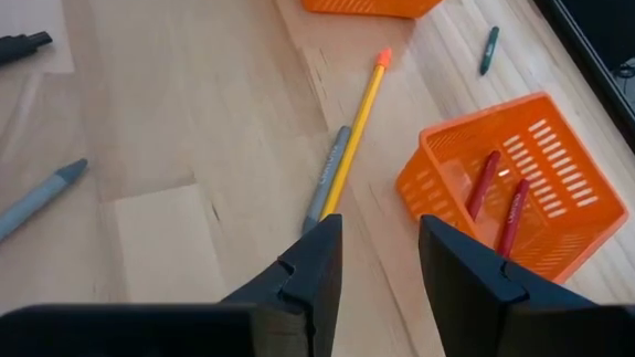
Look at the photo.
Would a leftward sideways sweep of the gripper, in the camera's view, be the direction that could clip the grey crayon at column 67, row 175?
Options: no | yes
yes
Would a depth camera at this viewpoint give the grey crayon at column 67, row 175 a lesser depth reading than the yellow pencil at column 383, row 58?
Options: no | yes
yes
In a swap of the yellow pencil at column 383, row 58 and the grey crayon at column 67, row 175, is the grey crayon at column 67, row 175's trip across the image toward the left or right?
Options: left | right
right
